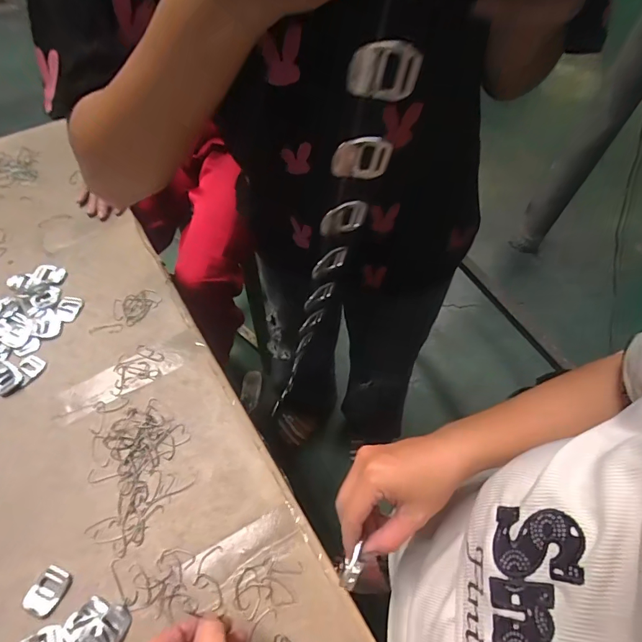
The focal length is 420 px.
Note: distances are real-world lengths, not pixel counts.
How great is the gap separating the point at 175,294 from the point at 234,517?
0.305 metres

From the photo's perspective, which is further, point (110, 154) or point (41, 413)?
point (41, 413)

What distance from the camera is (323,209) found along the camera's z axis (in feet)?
1.754

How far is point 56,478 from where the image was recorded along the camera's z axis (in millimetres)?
456

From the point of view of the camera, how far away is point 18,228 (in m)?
0.638

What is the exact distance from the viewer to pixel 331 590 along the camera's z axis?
406 millimetres

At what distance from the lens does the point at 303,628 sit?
389 mm

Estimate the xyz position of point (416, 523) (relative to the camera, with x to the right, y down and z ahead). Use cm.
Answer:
(7.3, 15.6, 32.0)

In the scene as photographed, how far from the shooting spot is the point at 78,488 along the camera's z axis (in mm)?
451

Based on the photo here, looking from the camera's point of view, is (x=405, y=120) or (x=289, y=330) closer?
(x=405, y=120)

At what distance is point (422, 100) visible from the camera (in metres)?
0.323

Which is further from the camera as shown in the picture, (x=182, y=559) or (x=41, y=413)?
(x=41, y=413)

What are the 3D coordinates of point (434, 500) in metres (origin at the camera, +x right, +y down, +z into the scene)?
(0.088, 0.138, 0.321)

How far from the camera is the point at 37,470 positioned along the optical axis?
0.461 m

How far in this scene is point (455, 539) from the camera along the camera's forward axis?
333 millimetres

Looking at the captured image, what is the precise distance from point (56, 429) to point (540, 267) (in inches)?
60.56

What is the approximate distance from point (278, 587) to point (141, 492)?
17.5 centimetres

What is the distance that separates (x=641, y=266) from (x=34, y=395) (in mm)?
1920

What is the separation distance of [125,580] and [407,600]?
0.885 feet

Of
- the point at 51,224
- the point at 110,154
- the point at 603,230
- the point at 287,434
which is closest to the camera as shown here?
the point at 110,154

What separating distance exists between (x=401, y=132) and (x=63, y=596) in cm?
53.5

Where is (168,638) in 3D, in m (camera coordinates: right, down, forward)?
(-0.114, 0.237, 0.311)

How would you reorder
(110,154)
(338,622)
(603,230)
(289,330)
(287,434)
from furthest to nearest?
(603,230) > (287,434) > (289,330) > (338,622) > (110,154)
